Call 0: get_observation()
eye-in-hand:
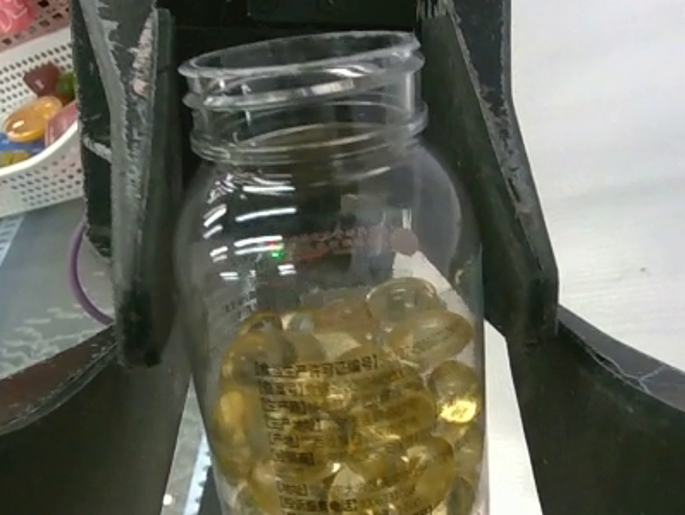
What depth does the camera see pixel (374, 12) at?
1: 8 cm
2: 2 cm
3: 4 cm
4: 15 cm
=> 4
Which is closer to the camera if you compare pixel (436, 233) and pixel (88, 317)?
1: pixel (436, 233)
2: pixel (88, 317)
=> 1
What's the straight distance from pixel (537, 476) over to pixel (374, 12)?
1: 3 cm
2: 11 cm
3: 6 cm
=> 2
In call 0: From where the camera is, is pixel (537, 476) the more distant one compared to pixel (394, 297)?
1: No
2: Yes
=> 2
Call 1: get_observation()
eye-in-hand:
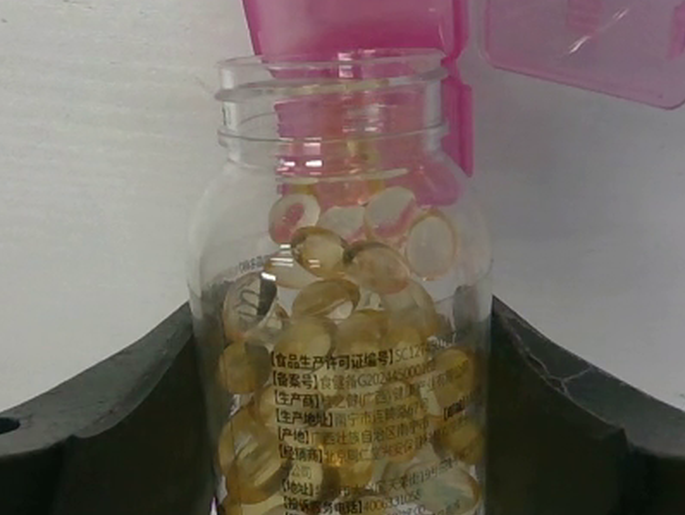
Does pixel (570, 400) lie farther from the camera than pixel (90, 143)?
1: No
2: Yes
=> 1
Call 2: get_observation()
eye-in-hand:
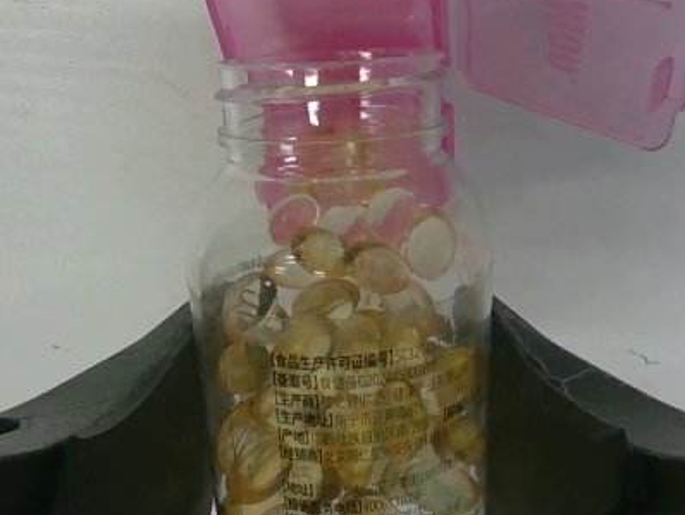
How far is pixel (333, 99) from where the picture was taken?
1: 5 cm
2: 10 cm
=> 2
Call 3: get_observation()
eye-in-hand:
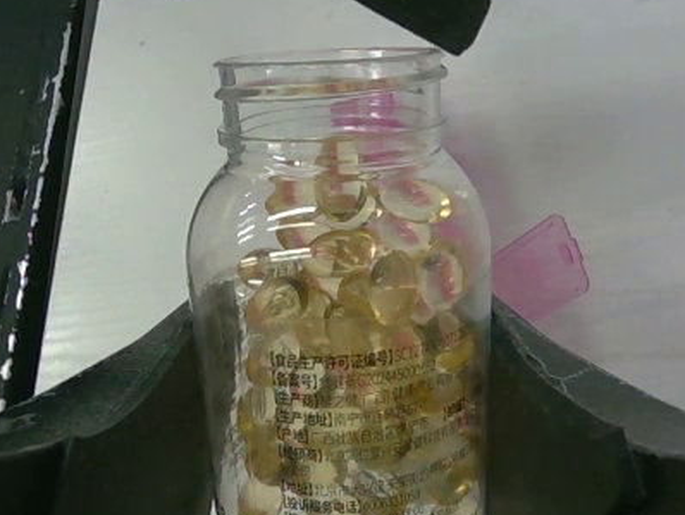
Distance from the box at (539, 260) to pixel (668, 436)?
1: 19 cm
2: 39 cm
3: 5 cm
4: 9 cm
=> 1
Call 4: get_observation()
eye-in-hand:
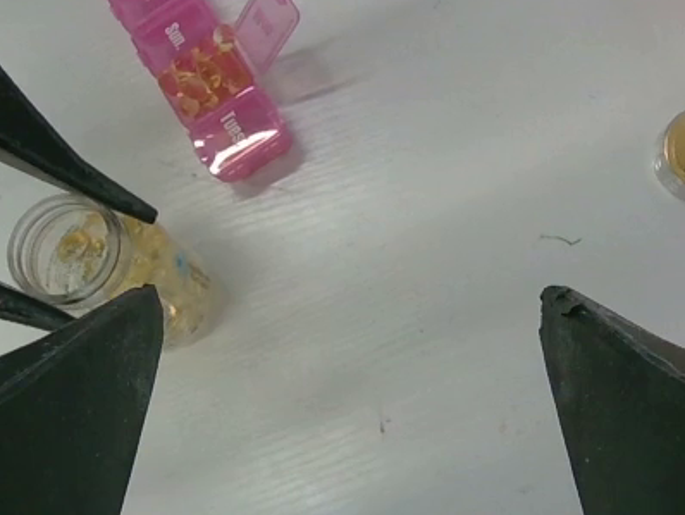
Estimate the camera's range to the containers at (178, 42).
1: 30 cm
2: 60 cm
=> 1
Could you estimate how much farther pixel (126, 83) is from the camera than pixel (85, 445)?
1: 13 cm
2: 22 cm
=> 2
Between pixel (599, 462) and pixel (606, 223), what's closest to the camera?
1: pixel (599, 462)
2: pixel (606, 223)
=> 1
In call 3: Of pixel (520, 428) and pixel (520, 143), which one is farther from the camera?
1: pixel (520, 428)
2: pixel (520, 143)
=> 2
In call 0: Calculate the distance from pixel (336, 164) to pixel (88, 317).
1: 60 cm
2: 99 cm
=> 1
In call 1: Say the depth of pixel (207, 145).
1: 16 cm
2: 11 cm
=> 1
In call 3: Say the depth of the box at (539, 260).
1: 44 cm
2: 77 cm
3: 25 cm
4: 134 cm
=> 3
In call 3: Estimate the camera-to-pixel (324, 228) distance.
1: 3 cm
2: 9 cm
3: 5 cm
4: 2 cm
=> 2
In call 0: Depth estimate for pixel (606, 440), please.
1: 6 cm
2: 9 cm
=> 2
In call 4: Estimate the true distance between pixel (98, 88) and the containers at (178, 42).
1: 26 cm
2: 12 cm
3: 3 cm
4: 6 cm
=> 4
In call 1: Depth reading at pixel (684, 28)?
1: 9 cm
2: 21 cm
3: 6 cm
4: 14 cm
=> 4
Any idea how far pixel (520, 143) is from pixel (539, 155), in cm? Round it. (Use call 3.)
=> 1 cm
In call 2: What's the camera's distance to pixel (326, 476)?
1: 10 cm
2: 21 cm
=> 1
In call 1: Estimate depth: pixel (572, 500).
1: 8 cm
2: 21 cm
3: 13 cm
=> 1
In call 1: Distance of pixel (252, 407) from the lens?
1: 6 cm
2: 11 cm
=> 2
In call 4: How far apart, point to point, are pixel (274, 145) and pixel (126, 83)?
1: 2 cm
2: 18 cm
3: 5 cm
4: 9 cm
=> 4
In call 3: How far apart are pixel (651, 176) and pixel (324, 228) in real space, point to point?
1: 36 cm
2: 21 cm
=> 2
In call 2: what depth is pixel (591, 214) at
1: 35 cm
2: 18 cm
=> 2
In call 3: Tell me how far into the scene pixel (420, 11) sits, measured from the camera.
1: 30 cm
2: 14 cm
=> 2
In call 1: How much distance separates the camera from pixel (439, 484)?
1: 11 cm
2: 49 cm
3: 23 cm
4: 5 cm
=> 1
